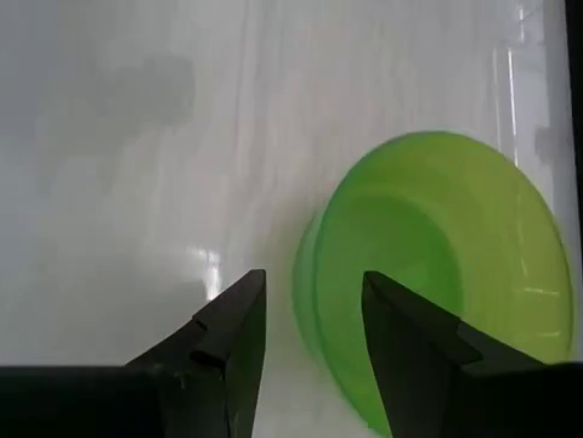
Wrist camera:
1. Report the depth value at the point at (253, 214).
A. 33.6 inches B. 15.5 inches C. 7.2 inches D. 72.6 inches
C. 7.2 inches
2. Which object, the point at (0, 291) or the point at (377, 365), has more distance to the camera?
A. the point at (0, 291) B. the point at (377, 365)
A. the point at (0, 291)
3. How far from the camera would you say the point at (371, 134) is?
A. 4.2 inches B. 17.4 inches C. 8.6 inches
C. 8.6 inches
4. The point at (492, 82) is how far from the camera?
A. 64.0 inches B. 19.2 inches C. 35.1 inches D. 10.5 inches
D. 10.5 inches
5. i need the depth for the point at (47, 129)
A. 6.1 inches B. 12.5 inches
A. 6.1 inches
